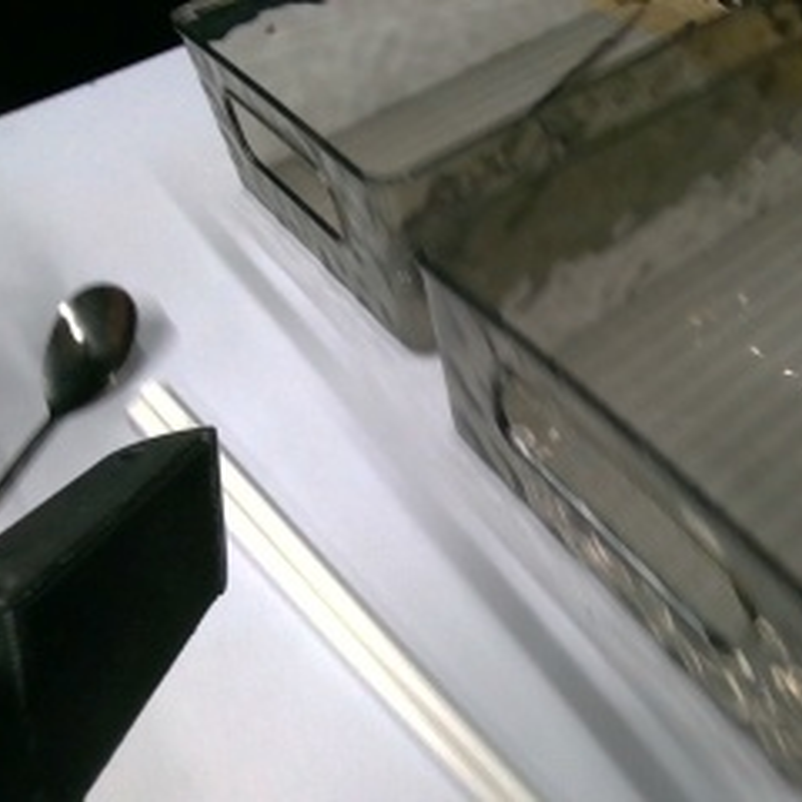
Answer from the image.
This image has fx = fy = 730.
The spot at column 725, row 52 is 61 mm above the table.
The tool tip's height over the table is 104 mm.
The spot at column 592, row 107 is 67 mm above the table.
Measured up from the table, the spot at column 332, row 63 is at 32 mm.
